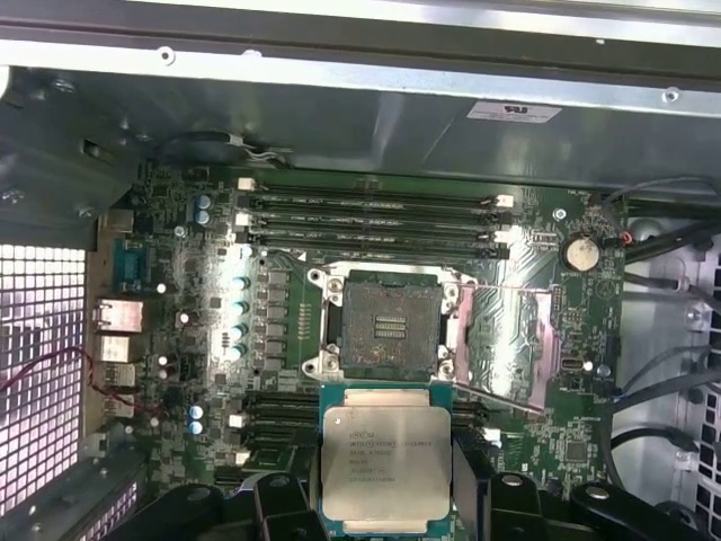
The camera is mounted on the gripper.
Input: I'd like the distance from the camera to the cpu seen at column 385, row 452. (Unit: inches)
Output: 5.7in
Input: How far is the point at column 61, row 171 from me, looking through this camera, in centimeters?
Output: 17.0cm
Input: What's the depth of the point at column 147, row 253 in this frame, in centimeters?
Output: 26.9cm
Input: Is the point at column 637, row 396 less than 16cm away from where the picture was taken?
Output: no
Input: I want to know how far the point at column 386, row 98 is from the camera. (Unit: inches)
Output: 6.1in
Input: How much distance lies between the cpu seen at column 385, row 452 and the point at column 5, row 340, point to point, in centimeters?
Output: 15.9cm
